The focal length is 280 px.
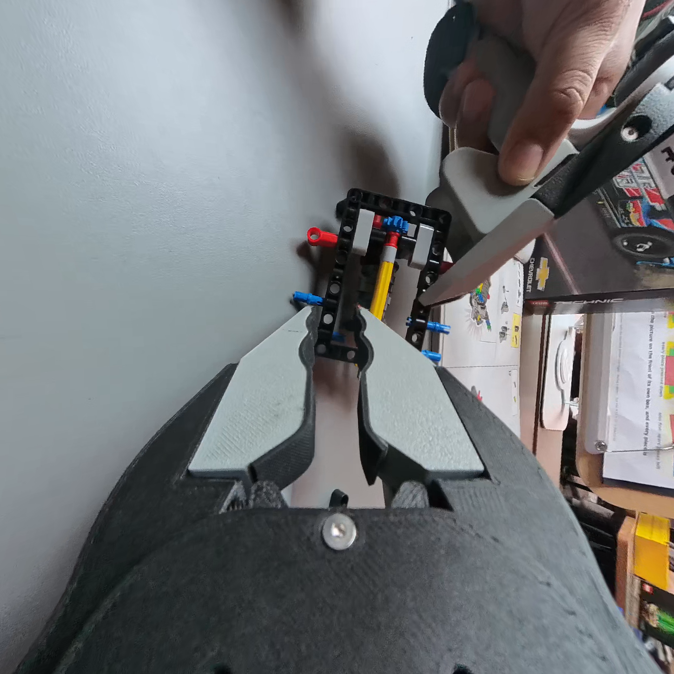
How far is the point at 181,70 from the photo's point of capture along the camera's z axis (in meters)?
0.11

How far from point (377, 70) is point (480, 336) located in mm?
231

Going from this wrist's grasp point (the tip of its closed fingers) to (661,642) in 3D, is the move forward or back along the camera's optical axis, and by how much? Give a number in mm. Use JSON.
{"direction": "forward", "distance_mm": 985}

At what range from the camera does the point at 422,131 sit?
8.67 inches

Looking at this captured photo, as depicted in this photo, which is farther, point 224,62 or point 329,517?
point 224,62

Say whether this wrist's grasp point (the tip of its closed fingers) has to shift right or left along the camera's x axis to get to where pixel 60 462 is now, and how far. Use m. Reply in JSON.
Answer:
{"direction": "left", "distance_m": 0.091}

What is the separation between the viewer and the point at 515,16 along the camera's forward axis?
5.19 inches

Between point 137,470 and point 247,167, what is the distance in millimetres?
129

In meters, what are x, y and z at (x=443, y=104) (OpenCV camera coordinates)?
(0.061, -0.134, 0.163)

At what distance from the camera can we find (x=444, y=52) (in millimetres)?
155

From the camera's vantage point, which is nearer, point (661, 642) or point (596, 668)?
point (596, 668)

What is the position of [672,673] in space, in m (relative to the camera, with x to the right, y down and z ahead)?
(1.285, 1.292, 1.085)

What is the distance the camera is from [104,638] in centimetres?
3.8

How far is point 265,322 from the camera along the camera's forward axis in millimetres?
140

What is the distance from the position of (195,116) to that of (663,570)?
217.0 centimetres

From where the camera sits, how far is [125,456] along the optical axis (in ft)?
0.34

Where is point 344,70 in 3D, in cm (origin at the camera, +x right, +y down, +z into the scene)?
(0.4, -15.9, 16.8)

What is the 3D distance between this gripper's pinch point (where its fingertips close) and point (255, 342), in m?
0.04

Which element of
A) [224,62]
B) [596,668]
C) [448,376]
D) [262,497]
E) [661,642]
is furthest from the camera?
[661,642]

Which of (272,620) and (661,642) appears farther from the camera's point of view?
(661,642)

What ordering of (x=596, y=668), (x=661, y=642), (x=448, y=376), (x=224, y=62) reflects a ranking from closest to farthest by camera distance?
(x=596, y=668), (x=448, y=376), (x=224, y=62), (x=661, y=642)

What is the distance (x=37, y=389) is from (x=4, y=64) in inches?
3.86

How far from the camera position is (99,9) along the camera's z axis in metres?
0.10

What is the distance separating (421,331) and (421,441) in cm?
8.8

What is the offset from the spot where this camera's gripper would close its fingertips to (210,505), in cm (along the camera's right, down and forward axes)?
(-2.5, 4.8, -9.6)

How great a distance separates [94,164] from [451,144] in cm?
24.6

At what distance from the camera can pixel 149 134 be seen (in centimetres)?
10.8
